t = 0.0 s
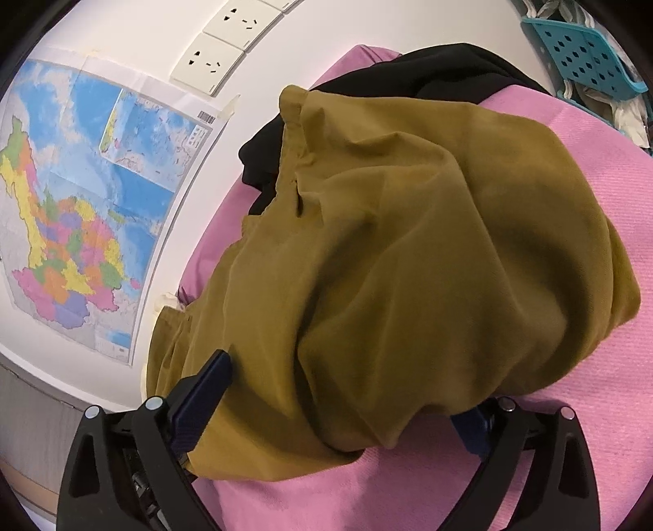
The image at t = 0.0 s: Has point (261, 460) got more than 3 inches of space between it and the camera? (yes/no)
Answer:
yes
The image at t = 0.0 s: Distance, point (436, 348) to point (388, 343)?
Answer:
0.6 inches
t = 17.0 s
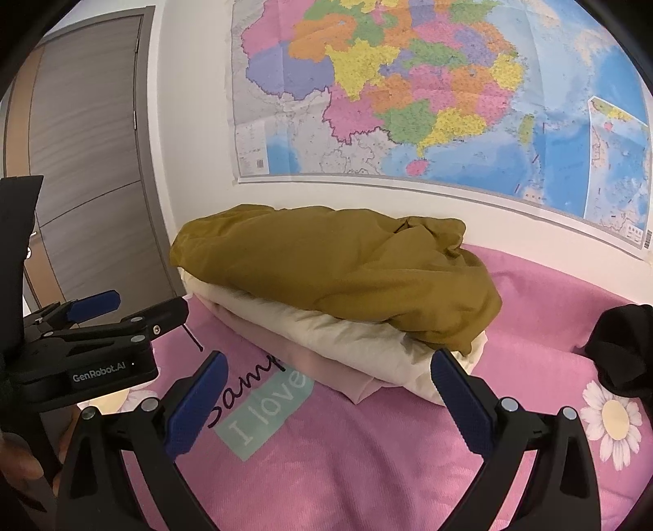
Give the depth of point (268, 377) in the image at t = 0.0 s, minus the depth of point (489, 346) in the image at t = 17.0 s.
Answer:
-6.4 inches
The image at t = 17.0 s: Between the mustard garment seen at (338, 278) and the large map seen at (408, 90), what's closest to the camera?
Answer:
the mustard garment
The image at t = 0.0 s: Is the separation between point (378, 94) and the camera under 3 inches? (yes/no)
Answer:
no
